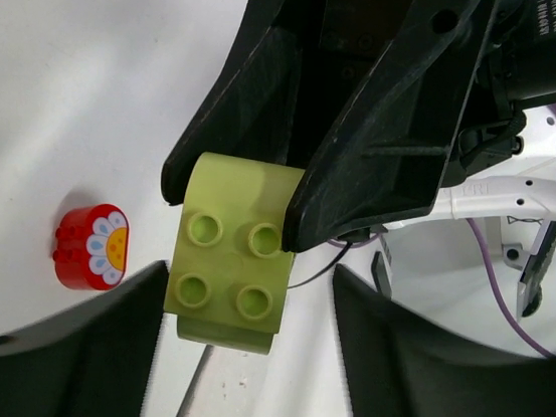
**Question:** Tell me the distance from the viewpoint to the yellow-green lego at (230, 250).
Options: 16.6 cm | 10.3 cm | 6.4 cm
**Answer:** 10.3 cm

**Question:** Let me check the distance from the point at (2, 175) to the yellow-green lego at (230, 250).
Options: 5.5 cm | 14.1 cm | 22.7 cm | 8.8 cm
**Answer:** 22.7 cm

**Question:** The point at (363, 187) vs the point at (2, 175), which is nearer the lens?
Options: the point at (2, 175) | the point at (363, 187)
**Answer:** the point at (363, 187)

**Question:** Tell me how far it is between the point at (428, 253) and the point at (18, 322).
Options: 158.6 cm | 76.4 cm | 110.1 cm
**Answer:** 110.1 cm

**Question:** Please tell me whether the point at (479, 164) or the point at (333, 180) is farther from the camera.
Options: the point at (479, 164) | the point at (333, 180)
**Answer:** the point at (479, 164)

